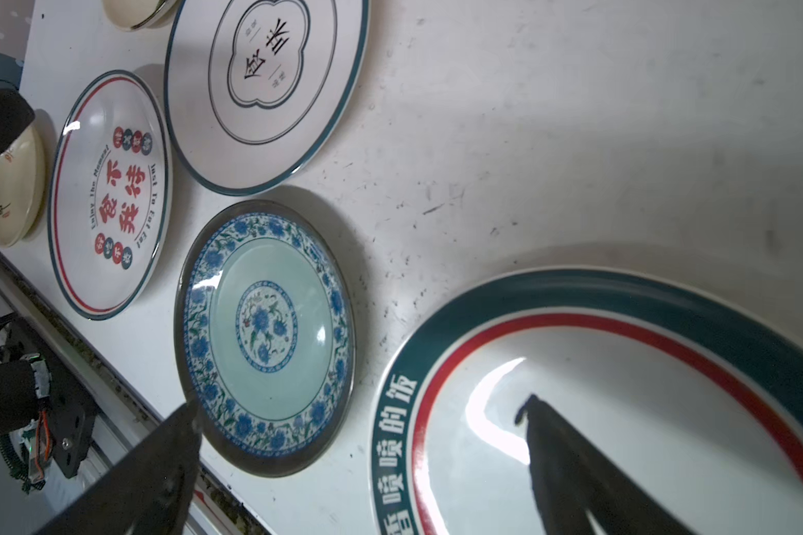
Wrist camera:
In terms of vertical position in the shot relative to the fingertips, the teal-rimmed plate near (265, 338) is further up.
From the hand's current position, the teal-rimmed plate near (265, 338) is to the left.
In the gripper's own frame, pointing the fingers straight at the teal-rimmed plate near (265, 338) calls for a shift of 65 mm left and 75 mm down.
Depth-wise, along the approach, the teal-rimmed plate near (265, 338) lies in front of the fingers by 106 mm.
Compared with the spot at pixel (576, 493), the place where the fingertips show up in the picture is higher.
